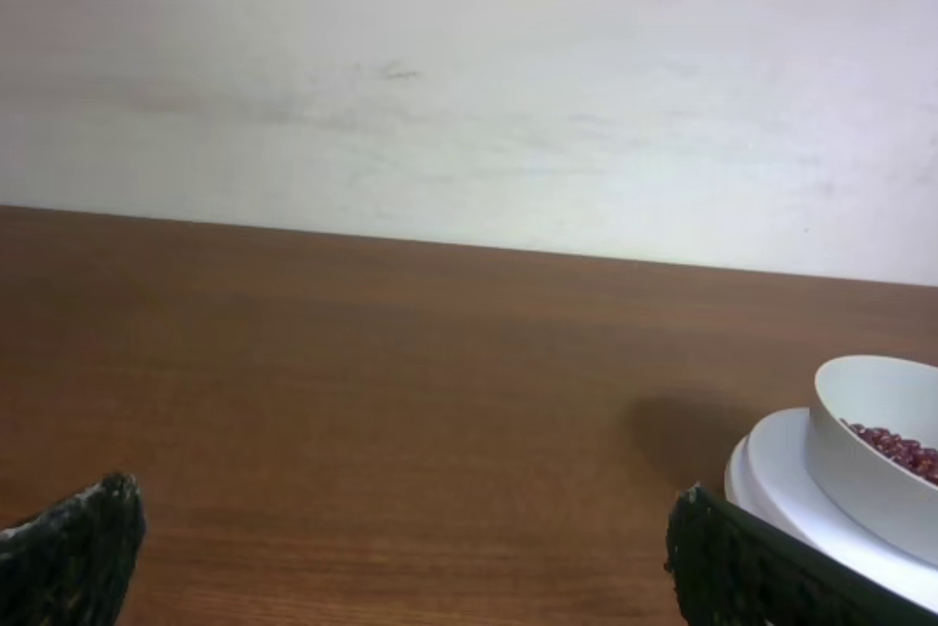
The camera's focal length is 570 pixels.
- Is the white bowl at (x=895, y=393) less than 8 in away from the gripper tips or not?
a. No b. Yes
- a
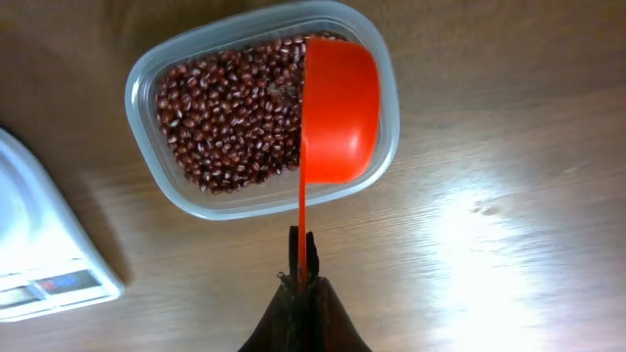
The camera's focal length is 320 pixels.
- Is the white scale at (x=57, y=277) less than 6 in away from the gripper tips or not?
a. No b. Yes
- a
